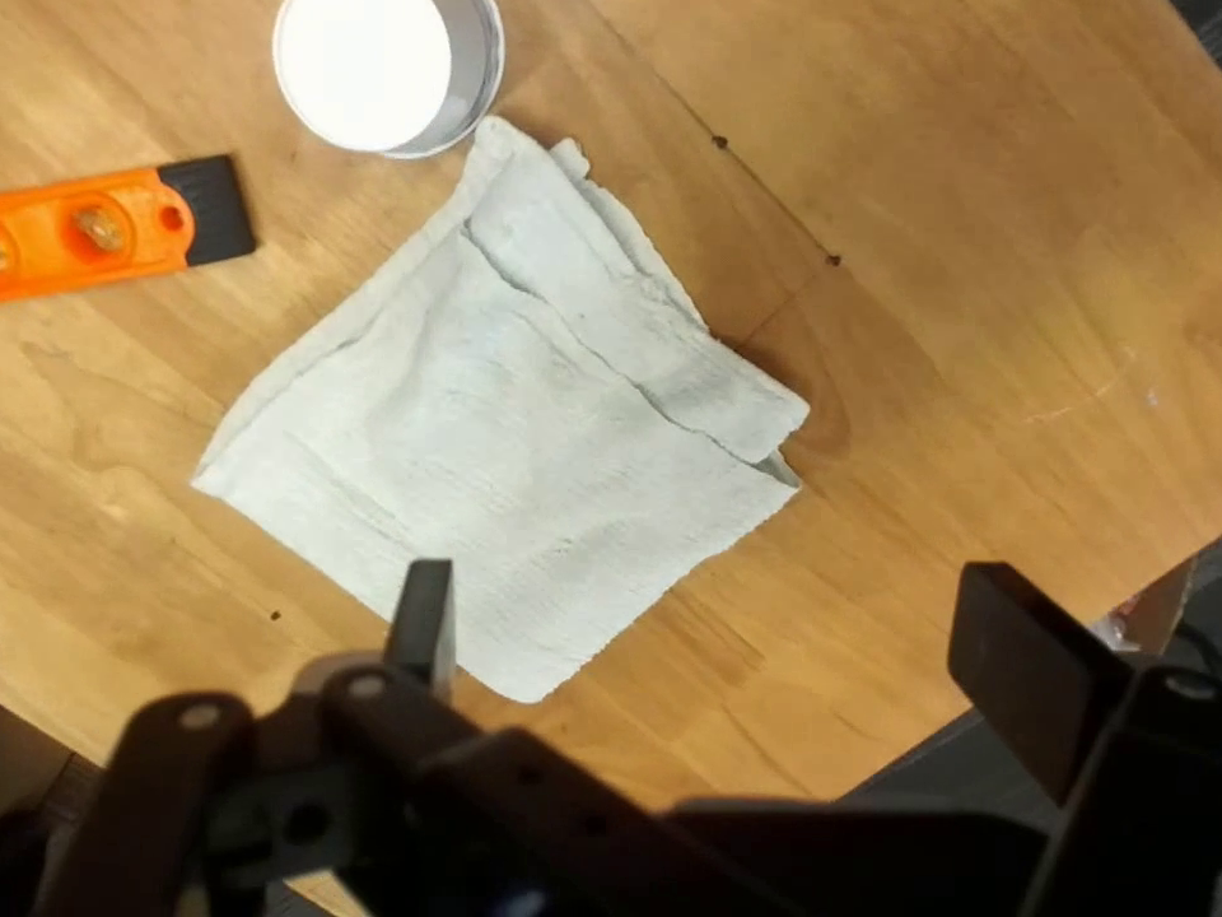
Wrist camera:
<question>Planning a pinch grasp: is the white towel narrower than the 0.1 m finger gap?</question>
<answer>Nope</answer>
